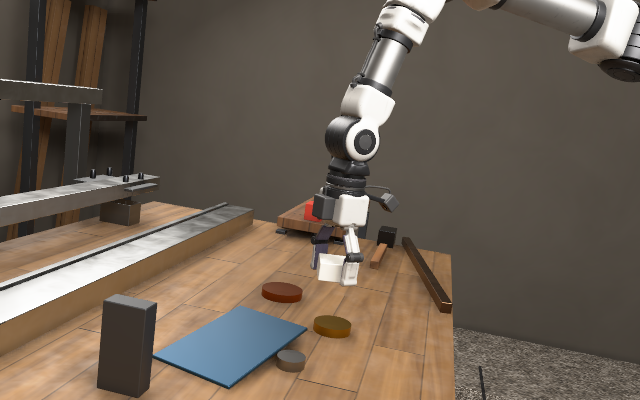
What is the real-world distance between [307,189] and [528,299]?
4.684 feet

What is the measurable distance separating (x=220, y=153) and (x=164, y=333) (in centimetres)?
272.4

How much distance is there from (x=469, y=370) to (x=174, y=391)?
7.708 feet

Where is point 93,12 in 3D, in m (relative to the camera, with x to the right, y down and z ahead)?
(-1.258, -1.042, 3.222)

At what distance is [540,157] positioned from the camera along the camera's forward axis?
10.491 ft

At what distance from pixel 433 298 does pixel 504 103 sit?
7.161 feet

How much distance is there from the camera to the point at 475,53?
319.9 centimetres

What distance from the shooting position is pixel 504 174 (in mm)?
3250

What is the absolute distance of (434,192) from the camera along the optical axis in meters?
3.345

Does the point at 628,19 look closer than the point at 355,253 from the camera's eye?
No

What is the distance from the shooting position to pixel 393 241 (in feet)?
5.741

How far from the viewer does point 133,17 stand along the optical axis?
11.802ft

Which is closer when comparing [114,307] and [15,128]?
[114,307]

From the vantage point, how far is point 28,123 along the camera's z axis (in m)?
2.719

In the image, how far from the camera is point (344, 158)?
0.893 m

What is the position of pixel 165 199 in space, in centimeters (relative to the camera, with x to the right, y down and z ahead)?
(-98.9, -0.3, 371.1)

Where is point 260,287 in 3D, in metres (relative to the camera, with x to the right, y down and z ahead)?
(-0.126, 0.186, 1.231)

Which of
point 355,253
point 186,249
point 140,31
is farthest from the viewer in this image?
point 140,31

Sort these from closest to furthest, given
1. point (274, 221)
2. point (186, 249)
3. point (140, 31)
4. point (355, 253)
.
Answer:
1. point (355, 253)
2. point (186, 249)
3. point (140, 31)
4. point (274, 221)

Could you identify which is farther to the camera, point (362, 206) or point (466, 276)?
point (466, 276)

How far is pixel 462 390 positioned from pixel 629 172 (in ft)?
4.967

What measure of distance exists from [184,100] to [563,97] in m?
2.206

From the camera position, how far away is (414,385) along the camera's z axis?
87.7 cm
